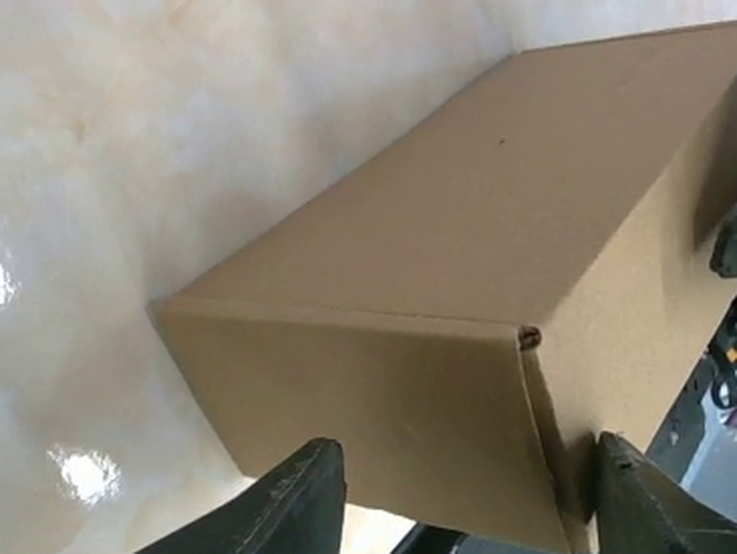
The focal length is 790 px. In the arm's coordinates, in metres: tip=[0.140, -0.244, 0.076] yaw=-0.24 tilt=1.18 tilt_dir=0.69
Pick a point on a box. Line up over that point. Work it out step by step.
Box: at (500, 295)
Where the gripper would land: (464, 457)
Error right in the image ≈ -0.006 m (measured parallel to the ground, though from here the point appears right of the landing spot)
Error up in the image ≈ 0.030 m
Image right, in the arm's axes = (cos(yaw), sin(yaw)) = (cos(-0.24), sin(-0.24)) = (0.971, -0.238)
Image up, in the arm's axes = (-sin(yaw), cos(yaw)) = (0.238, 0.971)
Move = error right * image right + error up * image up = -0.006 * (0.971, -0.238) + 0.030 * (0.238, 0.971) = (0.001, 0.031) m
Target = tip + move = (0.140, -0.244) + (0.001, 0.031) = (0.141, -0.213) m
Length of the move = sqrt(0.001^2 + 0.031^2) = 0.031 m
Already lined up (within 0.02 m)? 0.031 >= 0.02, so no
